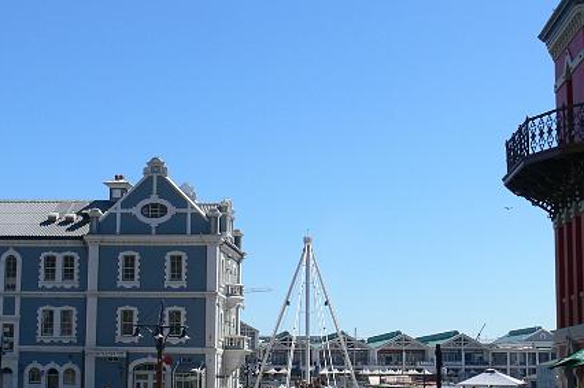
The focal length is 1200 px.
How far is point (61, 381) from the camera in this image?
64377 mm

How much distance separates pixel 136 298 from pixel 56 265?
4933mm

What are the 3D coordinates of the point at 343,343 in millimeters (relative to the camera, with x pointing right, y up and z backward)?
(2670, -7721, -62155)

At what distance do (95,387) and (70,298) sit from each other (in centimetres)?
494

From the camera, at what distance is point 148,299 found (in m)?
63.9

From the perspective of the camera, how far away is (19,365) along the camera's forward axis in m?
64.7

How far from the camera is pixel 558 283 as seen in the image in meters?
32.6

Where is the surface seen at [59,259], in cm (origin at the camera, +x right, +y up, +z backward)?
(-1249, -353, -6543)

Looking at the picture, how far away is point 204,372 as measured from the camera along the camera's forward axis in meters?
63.2

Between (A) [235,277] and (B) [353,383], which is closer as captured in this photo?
(B) [353,383]

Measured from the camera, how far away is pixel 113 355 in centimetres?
6348

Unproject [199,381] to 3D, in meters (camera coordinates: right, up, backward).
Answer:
(-4.79, -9.76, -63.03)

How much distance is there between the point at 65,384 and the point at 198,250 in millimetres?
9936

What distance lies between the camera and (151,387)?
6261cm

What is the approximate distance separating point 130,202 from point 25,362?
1010 cm

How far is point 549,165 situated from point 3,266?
4290 centimetres

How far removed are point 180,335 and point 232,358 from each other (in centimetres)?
526

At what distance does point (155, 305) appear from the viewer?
63589mm

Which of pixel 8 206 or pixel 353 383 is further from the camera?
pixel 8 206

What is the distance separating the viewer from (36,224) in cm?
6739
